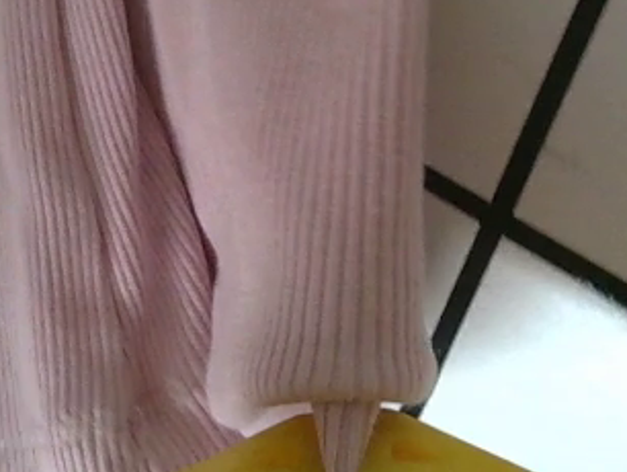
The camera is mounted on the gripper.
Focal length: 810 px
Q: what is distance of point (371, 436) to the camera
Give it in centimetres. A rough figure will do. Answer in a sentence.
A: Its depth is about 8 cm.
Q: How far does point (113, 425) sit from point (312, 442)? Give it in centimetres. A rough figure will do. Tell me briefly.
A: Close to 7 cm.
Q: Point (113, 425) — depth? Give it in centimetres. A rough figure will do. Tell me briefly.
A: Estimated at 15 cm.
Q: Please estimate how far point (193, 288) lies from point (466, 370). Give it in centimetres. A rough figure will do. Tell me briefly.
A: Looks like 5 cm.
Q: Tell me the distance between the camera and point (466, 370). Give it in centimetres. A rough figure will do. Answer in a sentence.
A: The camera is 14 cm from point (466, 370).
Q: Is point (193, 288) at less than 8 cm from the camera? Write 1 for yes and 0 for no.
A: 0
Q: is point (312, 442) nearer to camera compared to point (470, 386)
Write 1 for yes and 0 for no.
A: 1
